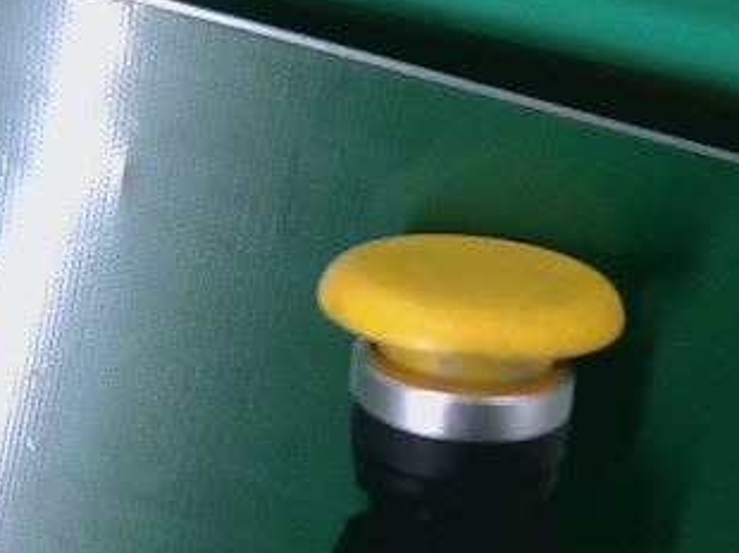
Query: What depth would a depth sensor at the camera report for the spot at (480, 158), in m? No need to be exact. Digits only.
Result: 0.16
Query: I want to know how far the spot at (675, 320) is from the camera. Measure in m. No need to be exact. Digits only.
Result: 0.15
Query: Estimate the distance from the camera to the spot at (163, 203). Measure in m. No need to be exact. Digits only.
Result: 0.16
